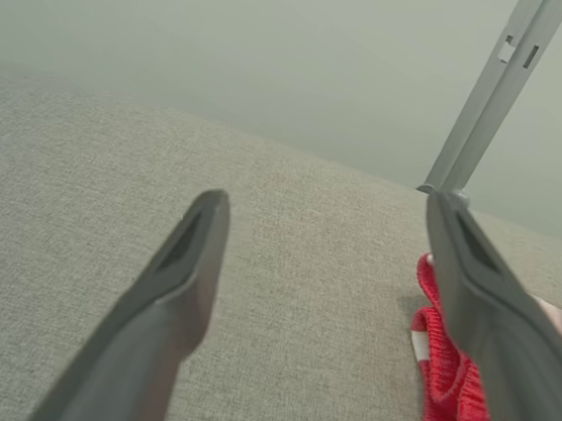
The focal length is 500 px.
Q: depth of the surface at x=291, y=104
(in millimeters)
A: It's about 710 millimeters away.
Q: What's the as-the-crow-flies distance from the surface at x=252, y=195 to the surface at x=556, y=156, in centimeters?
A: That's roughly 59.0 centimeters.
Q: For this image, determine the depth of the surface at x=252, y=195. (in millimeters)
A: The surface at x=252, y=195 sits about 351 millimeters away.
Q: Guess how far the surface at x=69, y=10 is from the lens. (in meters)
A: It's 0.655 meters away.
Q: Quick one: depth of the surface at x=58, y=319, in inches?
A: Its depth is about 9.0 inches.
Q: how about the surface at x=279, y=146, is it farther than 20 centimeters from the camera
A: yes
